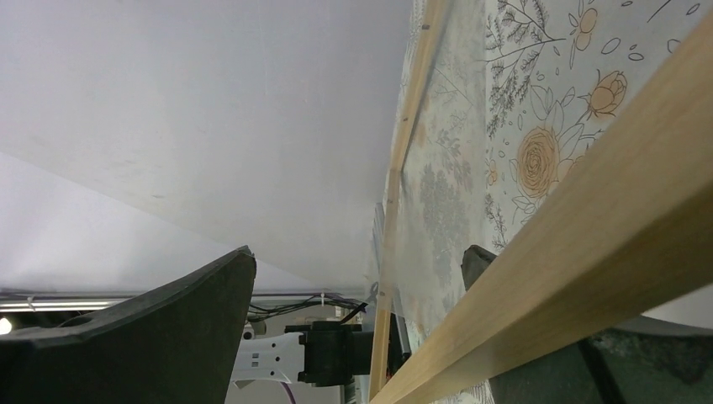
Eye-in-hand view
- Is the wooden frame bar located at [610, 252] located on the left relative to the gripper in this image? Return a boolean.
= False
